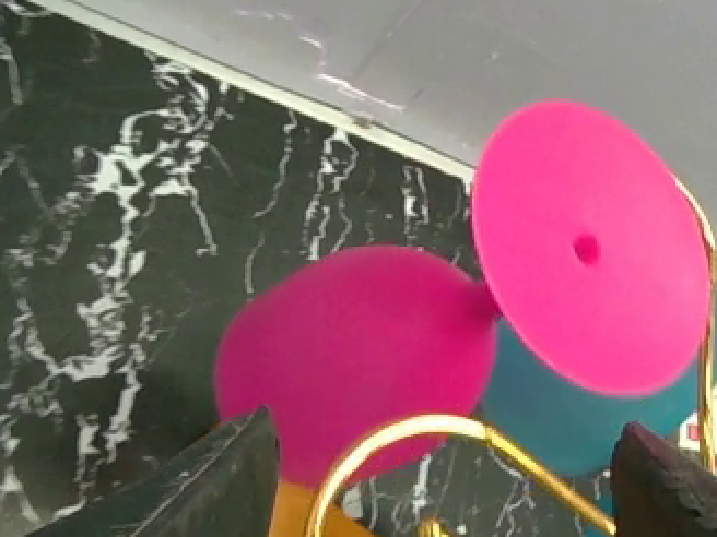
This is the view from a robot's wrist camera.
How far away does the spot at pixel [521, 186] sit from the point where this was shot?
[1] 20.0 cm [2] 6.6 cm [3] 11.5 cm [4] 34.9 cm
[1] 20.0 cm

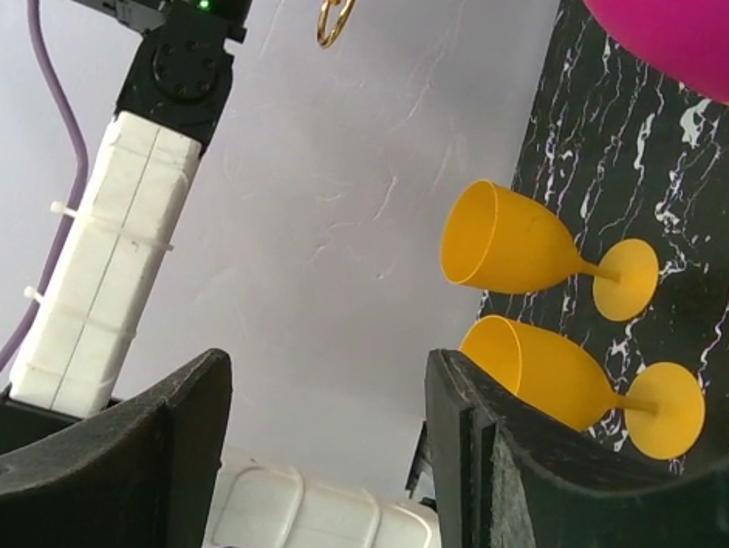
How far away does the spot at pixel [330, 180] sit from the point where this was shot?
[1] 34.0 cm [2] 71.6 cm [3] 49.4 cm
[2] 71.6 cm

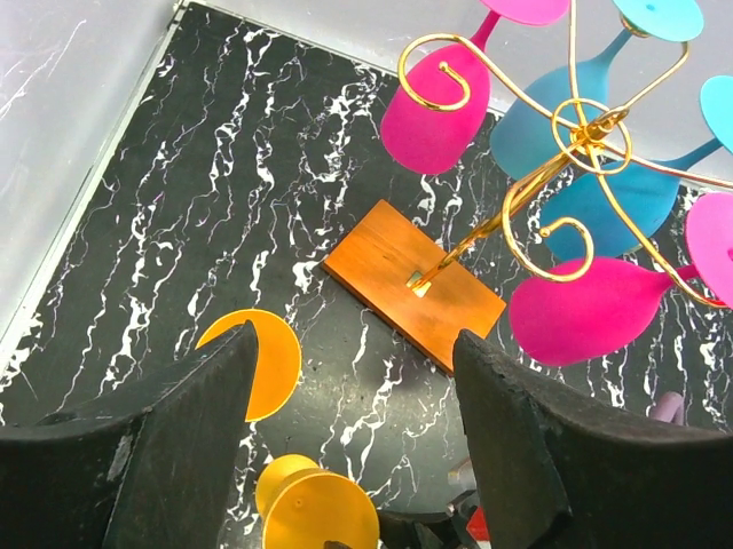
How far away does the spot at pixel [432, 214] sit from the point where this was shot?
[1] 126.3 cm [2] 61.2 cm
[2] 61.2 cm

